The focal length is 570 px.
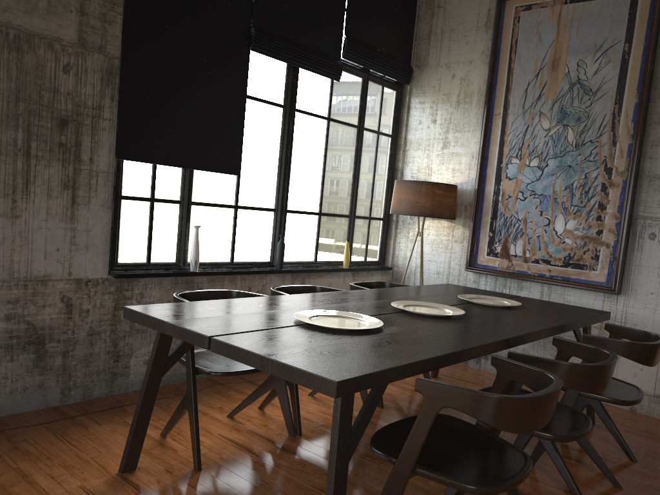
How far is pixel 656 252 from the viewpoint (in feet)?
17.6

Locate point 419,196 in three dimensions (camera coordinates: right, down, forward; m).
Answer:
(0.97, -0.75, 6.21)

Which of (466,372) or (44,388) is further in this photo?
(466,372)

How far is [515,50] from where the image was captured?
6187mm

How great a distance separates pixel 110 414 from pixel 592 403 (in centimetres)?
370

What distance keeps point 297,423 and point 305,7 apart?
3.99m

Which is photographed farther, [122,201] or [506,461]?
[122,201]

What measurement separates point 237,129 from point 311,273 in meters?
1.78

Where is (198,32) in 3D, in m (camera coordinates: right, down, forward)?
(-1.10, -1.96, 4.79)

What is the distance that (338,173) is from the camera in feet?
21.3

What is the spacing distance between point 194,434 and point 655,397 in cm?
434

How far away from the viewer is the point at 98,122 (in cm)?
424

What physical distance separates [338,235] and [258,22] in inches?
96.5

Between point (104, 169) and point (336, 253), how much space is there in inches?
117

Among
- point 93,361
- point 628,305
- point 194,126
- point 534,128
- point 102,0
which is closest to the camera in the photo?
point 102,0

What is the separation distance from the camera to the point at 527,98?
611 centimetres

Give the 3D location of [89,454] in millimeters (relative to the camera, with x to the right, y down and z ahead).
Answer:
(-1500, 1177, 3561)

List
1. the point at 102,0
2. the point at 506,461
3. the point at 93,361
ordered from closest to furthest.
the point at 506,461
the point at 102,0
the point at 93,361

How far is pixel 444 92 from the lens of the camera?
22.4ft

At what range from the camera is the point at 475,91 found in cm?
656

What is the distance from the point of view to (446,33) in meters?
6.80

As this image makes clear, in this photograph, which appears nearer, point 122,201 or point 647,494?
point 647,494

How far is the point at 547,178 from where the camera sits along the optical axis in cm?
598
